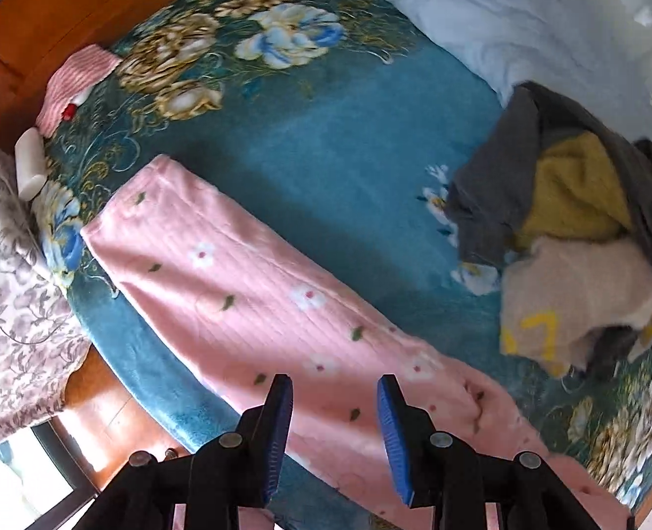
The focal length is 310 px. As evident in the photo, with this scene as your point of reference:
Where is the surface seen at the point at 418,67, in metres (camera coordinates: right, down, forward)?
(0.151, -0.339, 0.419)

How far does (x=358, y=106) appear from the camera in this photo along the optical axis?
40.3 centimetres

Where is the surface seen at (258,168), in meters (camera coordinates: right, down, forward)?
(-0.089, -0.129, 0.383)

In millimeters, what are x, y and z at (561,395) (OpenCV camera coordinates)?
(384, 197, 347)

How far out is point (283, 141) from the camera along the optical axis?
39.0 cm

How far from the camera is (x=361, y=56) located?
16.48 inches

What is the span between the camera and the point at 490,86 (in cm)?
41.2

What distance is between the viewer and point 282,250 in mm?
329

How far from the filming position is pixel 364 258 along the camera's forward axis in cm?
37.0

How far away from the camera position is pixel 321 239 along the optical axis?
1.220 ft

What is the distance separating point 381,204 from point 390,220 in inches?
0.94

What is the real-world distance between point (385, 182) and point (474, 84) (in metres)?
0.28

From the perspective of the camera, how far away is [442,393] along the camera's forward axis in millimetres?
295

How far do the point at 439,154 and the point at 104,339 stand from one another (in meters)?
0.55

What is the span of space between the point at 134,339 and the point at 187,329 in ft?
0.33

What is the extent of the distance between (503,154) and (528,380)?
1.041ft

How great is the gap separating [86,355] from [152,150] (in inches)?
29.97

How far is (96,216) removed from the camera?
0.35 m
